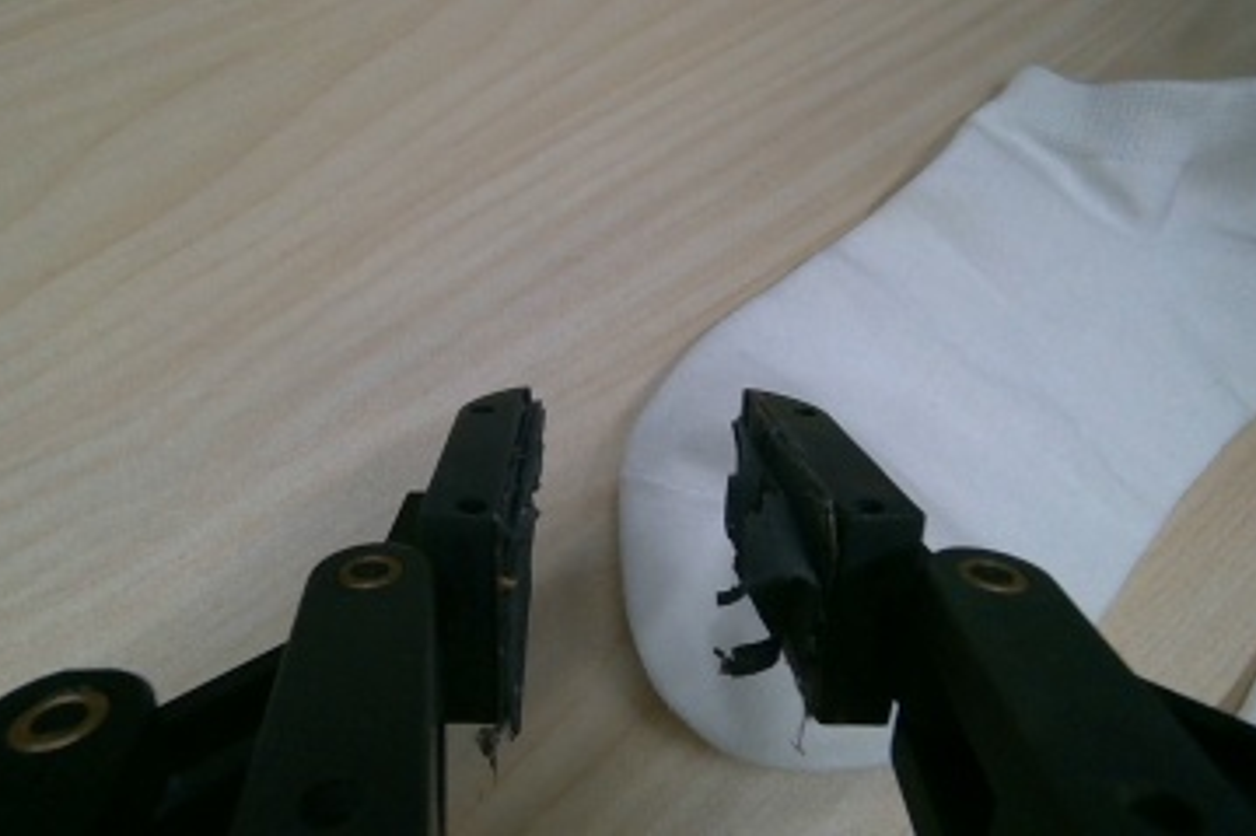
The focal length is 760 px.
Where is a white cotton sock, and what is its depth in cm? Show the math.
Location: (1044, 334)
Opposite edges: (857, 228), (1134, 562)
Apparent span = sqrt((1134 - 857)^2 + (562 - 228)^2) = 434 px
Real span ≈ 8.3 cm
Distance from the camera = focal length * real span / apparent span = 760 * 8.3 / 434 = 14.5 cm
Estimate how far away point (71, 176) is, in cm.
14.4
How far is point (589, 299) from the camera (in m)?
0.15
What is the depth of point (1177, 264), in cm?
16.8
